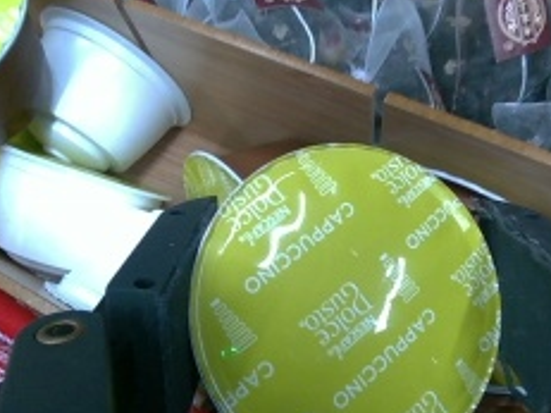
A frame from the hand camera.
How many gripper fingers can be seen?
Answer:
Two
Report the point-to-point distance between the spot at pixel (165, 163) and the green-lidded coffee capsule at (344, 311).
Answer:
12.2 centimetres
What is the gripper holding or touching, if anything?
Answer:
It has a green-lidded cappuccino capsule between its dark fingers.
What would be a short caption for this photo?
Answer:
Gripper at a coffee capsule box
